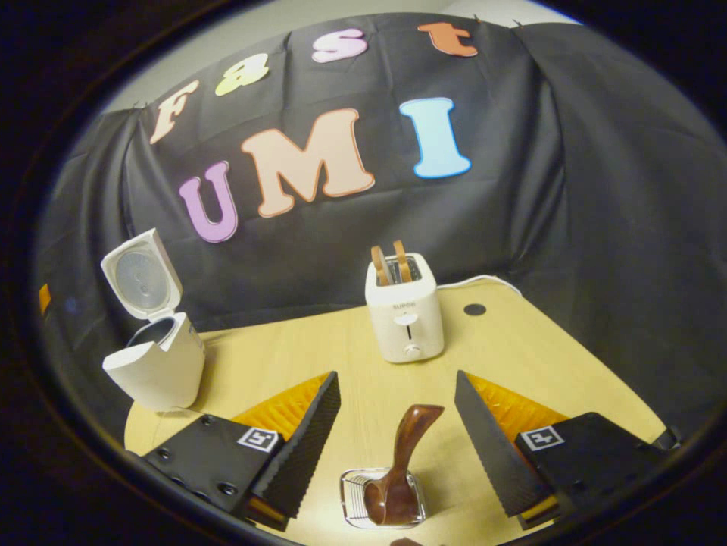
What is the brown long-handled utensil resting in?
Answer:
A small metal wire rack or basket
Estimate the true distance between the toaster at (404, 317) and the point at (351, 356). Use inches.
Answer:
7.0
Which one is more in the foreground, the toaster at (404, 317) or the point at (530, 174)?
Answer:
toaster at (404, 317)
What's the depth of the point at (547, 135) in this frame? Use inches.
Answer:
18.5
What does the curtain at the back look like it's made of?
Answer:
Black fabric
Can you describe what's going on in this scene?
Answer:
A fisheye view looks past two black and orange gripper fingers at a light wood-coloured table. On it are a white toaster with two brown slices in its slots, a white appliance with its lid open, and a small metal rack with a brown ladle or spoon. Behind the table hangs a black curtain with colourful letters spelling "Fast UMI".
